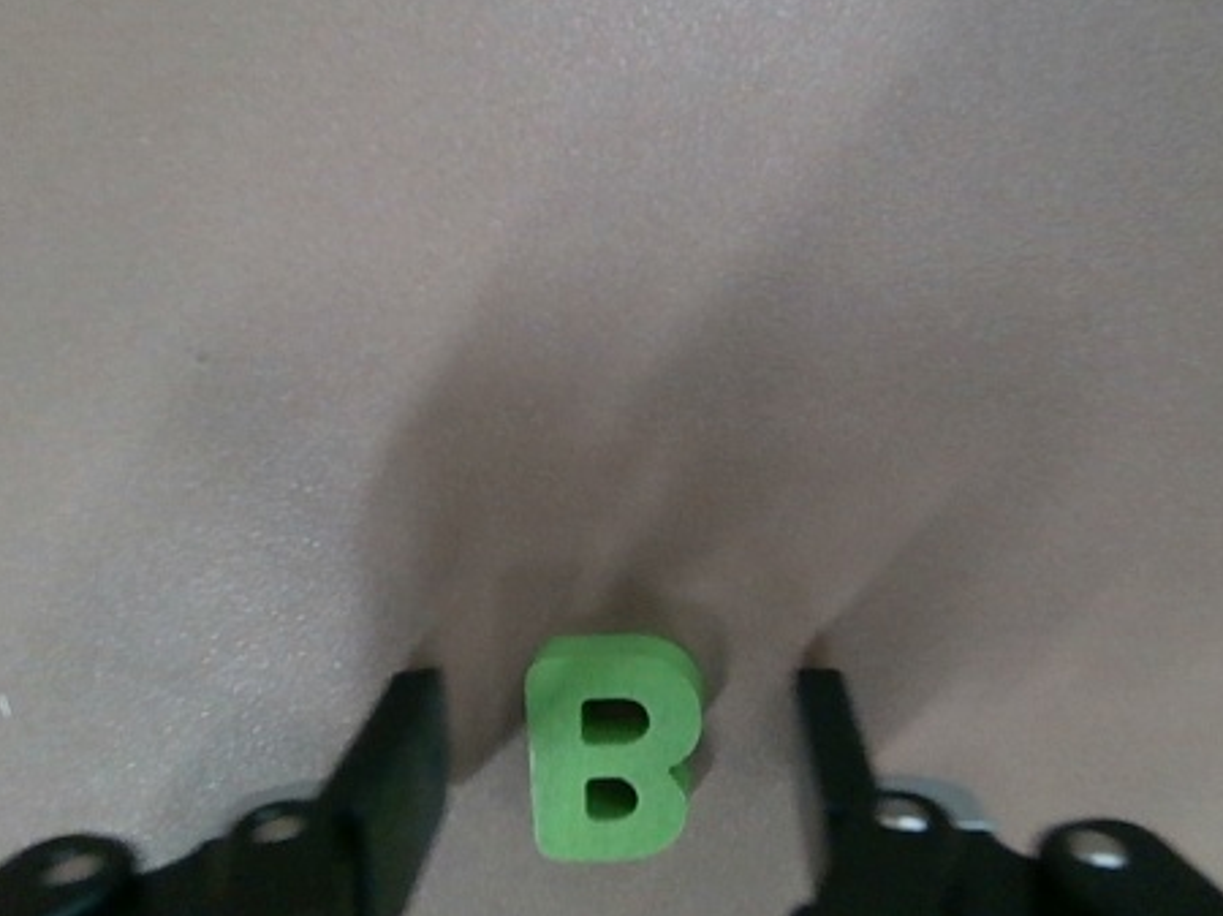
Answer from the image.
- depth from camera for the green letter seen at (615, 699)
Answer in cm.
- It's about 16 centimeters away.
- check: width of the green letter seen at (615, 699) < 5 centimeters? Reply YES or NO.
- YES
